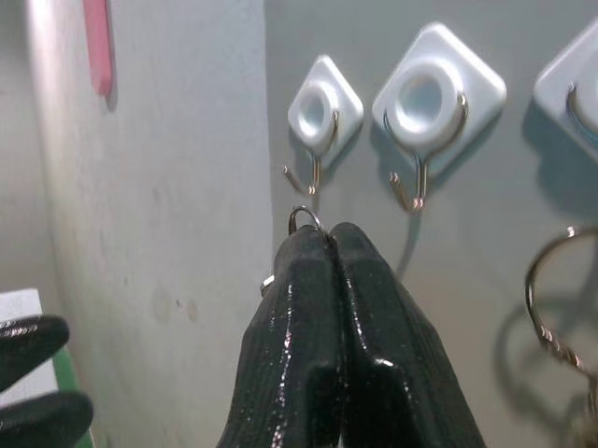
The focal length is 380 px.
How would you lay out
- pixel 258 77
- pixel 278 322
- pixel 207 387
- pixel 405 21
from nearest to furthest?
pixel 278 322 < pixel 405 21 < pixel 258 77 < pixel 207 387

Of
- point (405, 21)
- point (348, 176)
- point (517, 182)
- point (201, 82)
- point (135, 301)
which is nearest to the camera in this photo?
point (517, 182)

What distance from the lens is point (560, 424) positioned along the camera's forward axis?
0.114m

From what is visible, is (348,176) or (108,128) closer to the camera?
(348,176)

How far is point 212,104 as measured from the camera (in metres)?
0.291

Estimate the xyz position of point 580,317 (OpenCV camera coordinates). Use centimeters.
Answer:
(7.8, 2.7, 10.6)

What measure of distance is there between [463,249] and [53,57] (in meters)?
1.135

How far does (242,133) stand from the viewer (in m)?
0.259

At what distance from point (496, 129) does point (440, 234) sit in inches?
1.59

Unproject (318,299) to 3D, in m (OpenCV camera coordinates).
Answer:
(0.004, 0.014, 0.066)

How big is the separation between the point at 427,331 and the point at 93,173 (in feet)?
2.564

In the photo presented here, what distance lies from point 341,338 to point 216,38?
26.6 centimetres

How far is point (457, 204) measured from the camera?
134mm

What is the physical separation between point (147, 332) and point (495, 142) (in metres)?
0.527

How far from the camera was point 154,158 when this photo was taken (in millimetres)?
422

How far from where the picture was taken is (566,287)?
108 millimetres

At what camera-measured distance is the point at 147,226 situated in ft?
1.560

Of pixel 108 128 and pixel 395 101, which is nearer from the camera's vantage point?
pixel 395 101

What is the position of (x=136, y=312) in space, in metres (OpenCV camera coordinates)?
(-0.237, 0.138, 0.570)

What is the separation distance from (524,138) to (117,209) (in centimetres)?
59.5

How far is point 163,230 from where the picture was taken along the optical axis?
16.73 inches

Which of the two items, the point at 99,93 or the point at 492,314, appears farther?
the point at 99,93

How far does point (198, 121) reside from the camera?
0.316 metres
